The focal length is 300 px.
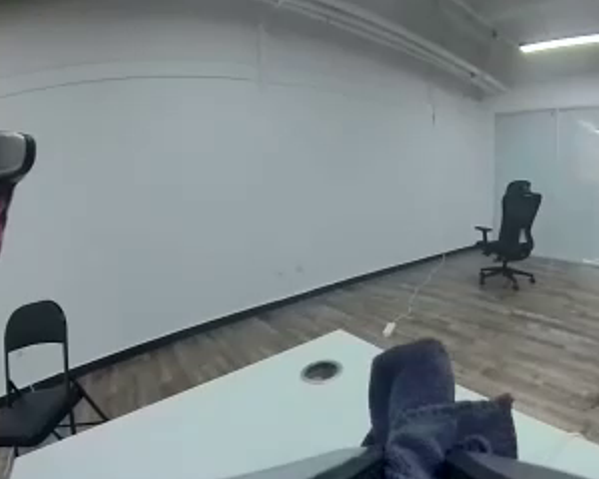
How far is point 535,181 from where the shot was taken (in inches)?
144.90

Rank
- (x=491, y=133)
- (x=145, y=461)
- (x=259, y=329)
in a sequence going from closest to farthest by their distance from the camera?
(x=145, y=461) < (x=259, y=329) < (x=491, y=133)

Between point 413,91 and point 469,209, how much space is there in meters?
1.975

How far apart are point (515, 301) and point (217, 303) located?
2720 millimetres

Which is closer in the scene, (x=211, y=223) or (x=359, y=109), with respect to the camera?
(x=211, y=223)

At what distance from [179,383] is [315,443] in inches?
76.74

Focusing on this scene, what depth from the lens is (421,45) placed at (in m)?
3.018

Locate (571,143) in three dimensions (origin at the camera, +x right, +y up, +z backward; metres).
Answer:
(3.606, 1.616, -3.156)

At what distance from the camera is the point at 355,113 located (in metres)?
3.326

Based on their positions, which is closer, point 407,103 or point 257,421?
point 257,421

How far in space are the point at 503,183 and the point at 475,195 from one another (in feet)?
1.702

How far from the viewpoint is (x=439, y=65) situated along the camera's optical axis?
132.95 inches

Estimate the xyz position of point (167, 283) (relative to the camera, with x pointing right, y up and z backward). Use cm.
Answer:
(-111.7, -33.1, -263.3)

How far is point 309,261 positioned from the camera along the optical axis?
3.181 metres

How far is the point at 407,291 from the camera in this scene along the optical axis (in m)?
2.899

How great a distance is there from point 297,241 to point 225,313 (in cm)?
96.6

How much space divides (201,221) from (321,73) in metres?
1.866

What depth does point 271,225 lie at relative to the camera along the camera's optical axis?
9.881 feet

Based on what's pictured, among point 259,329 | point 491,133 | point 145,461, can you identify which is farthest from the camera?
point 491,133

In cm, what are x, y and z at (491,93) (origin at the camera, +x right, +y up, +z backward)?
(287.0, 256.6, -419.8)

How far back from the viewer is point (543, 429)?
0.675ft

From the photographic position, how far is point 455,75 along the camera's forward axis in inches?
143.87

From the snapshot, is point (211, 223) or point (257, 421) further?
point (211, 223)
